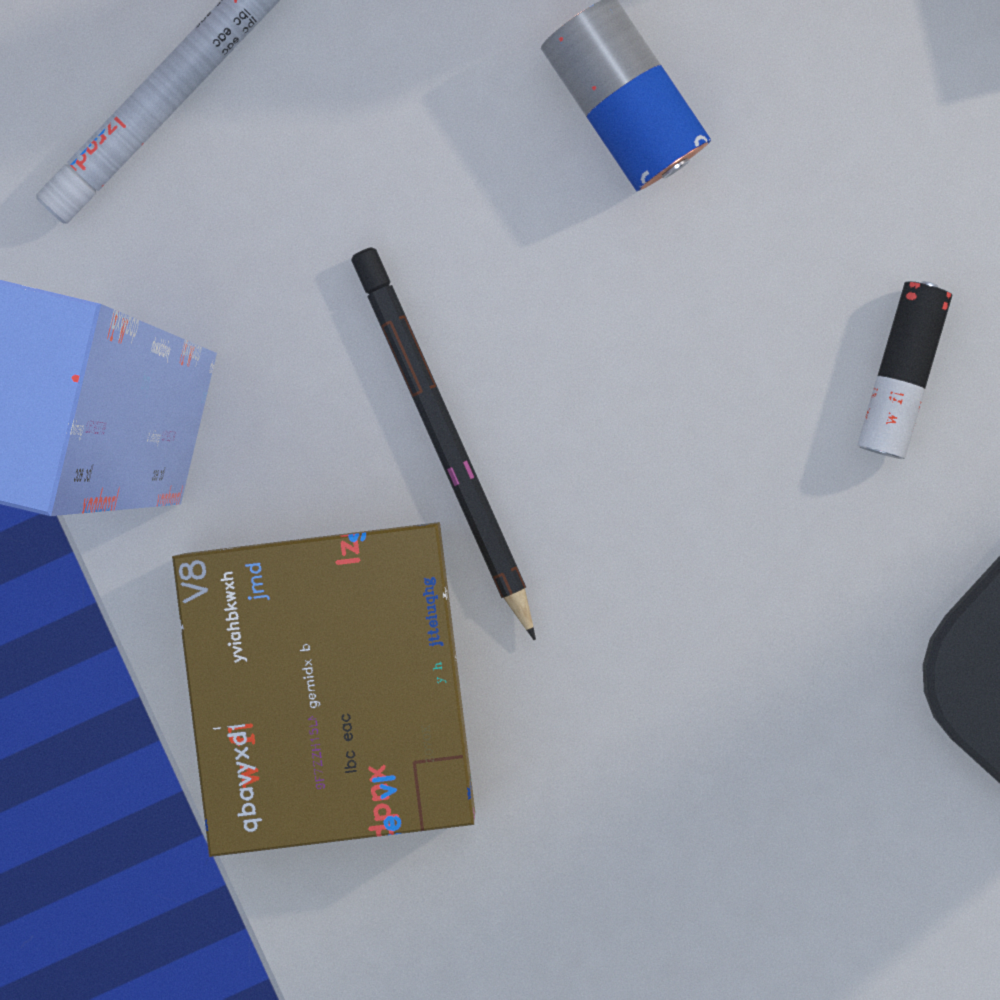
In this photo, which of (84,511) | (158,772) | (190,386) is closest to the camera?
(84,511)

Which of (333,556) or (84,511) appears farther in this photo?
(333,556)

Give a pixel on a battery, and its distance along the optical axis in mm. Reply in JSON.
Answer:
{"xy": [905, 369], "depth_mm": 660}

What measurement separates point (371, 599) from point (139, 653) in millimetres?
77

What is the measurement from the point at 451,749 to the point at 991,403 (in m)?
0.188

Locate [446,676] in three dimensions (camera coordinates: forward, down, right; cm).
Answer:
(64.9, 5.0, -1.5)

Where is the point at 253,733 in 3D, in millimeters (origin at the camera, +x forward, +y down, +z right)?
(649, 66, -70)

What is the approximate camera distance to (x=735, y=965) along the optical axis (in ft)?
2.219

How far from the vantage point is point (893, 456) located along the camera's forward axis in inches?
26.21

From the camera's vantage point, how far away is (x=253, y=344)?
0.675m

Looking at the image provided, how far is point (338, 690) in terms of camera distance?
0.649 meters

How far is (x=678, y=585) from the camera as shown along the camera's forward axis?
2.215 ft

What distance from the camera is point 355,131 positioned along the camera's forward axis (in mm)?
674

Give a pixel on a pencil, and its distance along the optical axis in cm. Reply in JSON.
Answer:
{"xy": [443, 433], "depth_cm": 66.7}

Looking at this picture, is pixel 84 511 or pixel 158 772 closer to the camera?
pixel 84 511

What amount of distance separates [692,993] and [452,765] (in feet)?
0.338

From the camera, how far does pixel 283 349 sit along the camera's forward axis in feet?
2.214

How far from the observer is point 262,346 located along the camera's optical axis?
2.214 ft

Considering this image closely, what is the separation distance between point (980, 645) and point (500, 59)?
221 mm
